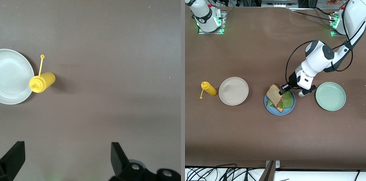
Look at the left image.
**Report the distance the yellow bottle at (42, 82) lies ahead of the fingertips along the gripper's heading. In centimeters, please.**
Approximately 24.0cm.

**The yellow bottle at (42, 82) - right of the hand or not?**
No.

